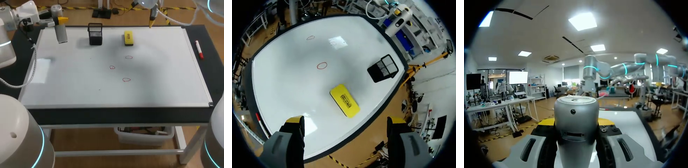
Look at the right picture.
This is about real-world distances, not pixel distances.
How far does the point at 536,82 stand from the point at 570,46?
3250 mm

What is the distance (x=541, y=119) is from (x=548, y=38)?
2670 mm

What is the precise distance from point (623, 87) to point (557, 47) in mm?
4297

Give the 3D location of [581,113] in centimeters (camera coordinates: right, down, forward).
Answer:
(0.3, 2.5, 6.6)

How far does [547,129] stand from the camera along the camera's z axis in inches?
2.71

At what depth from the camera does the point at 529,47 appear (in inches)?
87.28

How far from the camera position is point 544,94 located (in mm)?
4735

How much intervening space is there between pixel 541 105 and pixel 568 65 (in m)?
3.548

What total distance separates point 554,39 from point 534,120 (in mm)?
2765

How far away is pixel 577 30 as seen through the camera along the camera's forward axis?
175.8 centimetres

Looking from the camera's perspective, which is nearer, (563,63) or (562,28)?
(562,28)

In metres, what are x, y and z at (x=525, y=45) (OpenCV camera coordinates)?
(-2.026, -1.602, 2.004)

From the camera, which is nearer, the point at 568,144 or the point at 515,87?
the point at 568,144

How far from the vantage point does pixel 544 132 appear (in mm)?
63

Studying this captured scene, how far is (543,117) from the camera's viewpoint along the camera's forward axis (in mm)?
2043

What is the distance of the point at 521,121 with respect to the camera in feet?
4.882

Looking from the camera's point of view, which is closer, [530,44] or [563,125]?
[563,125]

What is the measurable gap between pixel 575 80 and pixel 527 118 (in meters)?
4.205

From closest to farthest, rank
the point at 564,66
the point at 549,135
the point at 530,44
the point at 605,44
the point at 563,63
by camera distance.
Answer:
the point at 549,135, the point at 530,44, the point at 605,44, the point at 563,63, the point at 564,66

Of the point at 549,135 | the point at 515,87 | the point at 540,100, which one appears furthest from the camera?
the point at 540,100

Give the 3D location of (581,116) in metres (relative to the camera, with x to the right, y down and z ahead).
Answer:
(0.003, 0.028, 0.065)

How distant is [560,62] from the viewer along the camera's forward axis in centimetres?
469.5

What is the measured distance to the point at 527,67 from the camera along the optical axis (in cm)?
386.5
